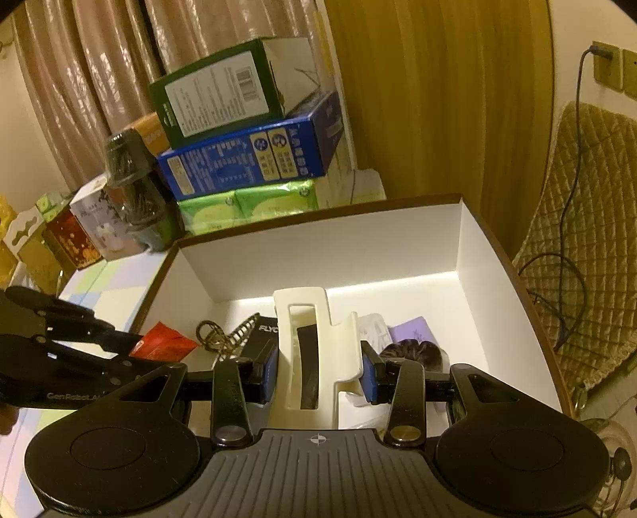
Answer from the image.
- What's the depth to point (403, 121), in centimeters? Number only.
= 52.9
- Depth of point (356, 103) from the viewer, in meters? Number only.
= 0.510
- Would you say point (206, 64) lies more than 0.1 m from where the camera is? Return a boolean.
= True
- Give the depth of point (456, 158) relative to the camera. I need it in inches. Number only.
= 22.6
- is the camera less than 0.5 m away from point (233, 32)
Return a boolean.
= False
